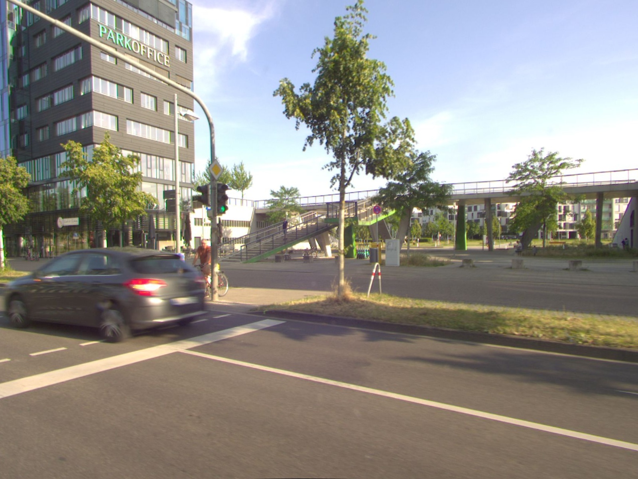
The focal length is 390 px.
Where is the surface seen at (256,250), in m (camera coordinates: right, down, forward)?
(-4.86, 0.87, 30.44)

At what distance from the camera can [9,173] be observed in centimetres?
1818

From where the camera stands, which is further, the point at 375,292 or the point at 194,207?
the point at 194,207

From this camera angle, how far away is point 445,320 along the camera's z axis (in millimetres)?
7239

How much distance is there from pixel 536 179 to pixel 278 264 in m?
25.1

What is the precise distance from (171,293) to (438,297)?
28.9 ft

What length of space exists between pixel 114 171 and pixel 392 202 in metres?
15.9

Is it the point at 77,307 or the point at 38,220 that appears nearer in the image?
the point at 77,307

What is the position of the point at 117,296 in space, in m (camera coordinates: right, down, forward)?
(-3.16, 0.86, 5.98)

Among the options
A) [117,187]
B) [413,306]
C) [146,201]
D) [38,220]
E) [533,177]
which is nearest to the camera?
[413,306]

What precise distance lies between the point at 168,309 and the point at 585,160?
37660mm

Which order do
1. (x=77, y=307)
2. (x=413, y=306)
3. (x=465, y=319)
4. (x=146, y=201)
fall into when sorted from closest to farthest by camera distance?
(x=77, y=307) < (x=465, y=319) < (x=413, y=306) < (x=146, y=201)

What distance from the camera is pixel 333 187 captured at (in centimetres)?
960

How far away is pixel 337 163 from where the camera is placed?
30.9ft

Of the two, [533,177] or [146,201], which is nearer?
[146,201]

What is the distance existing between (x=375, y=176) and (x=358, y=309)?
307 cm

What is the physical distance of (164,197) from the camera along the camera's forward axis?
45.4 feet

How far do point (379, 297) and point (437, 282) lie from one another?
580 centimetres

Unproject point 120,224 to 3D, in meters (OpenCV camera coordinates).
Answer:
(-6.96, -0.50, 13.39)

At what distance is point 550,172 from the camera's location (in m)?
35.1

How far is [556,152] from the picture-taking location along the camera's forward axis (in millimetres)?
33082

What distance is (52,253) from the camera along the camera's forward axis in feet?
139

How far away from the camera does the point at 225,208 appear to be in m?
10.8
